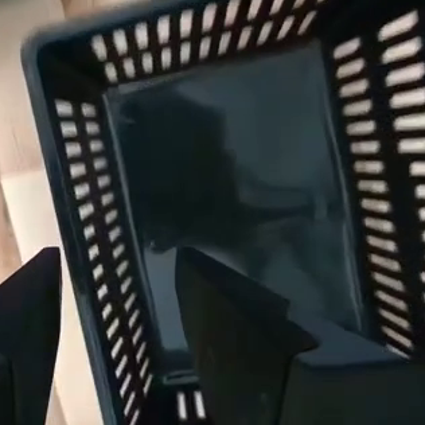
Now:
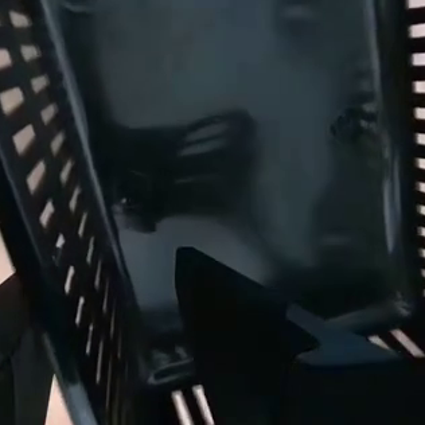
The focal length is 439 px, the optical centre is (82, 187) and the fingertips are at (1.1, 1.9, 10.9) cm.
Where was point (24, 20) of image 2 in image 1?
[95, 129]
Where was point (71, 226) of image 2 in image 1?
[111, 264]
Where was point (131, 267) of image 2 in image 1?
[156, 303]
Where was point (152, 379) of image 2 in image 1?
[165, 380]
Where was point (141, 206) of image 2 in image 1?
[162, 242]
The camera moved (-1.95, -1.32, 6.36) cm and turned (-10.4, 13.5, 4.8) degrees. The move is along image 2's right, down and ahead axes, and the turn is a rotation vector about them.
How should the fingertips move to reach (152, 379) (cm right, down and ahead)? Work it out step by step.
Same point in image 1: (165, 380)
Lens distortion: small
Corrected for the turn = (165, 380) rotated by (10.4, -13.5, -4.8) degrees = (70, 285)
Shift in y = 285 - 379 = -94 px
Pixels from centre = 285 - 187 = 98 px
Depth = (focal length × move down - pixels from centre × move ahead) / shift = (439 × (-1.32) - 98 × 6.36) / (-94) = (-579.48 - 623.28) / (-94) = -1202.76 / (-94) = 12.8 cm
Right of the camera = (x - centre x) × depth / focal length = (152 - 82) × 12.8 / 439 = 2.0 cm
Down from the camera = (y - centre y) × depth / focal length = (379 - 187) × 12.8 / 439 = 5.6 cm
From the fingertips = (right, down, depth) - fingertips = (2.0, 5.6, 12.8) - (1.1, 1.9, 10.9) = (0.9, 3.7, 1.9) cm
Would the fingertips close on that exact spot? no
